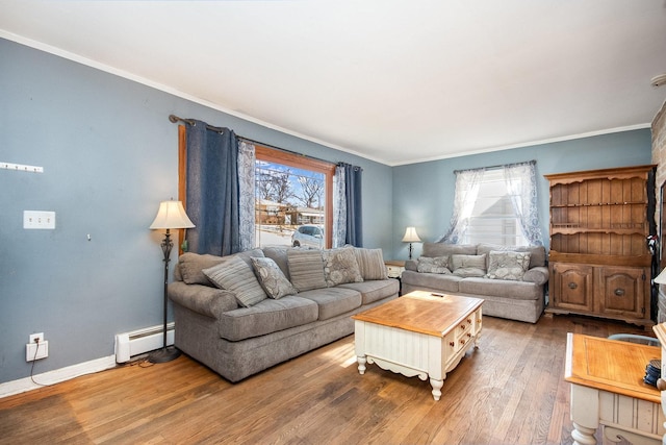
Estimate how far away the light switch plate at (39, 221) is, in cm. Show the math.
Endpoints: (22, 219), (55, 220)
True size ≈ 24.4 cm
Apparent size = √((55 - 22)² + (220 - 219)²) = 33 px
Focal length ≈ 310 px
Depth = focal length × true size / apparent size = 310 × 24.4 / 33 = 229.2 cm
